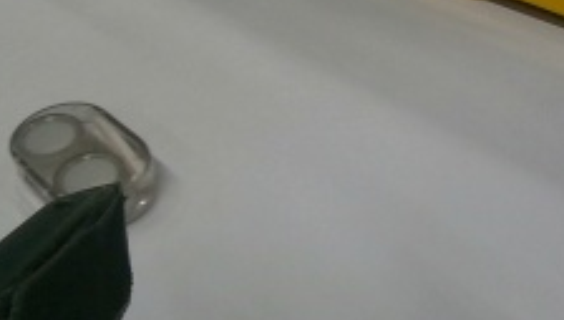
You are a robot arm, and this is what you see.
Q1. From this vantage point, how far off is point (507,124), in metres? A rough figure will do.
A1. 0.25 metres

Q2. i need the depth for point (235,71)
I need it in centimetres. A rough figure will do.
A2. 28 centimetres

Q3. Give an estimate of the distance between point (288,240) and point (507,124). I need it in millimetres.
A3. 121 millimetres

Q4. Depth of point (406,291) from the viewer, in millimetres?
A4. 189 millimetres

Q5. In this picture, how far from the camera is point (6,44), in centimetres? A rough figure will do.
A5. 30 centimetres

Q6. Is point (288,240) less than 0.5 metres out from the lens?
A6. yes

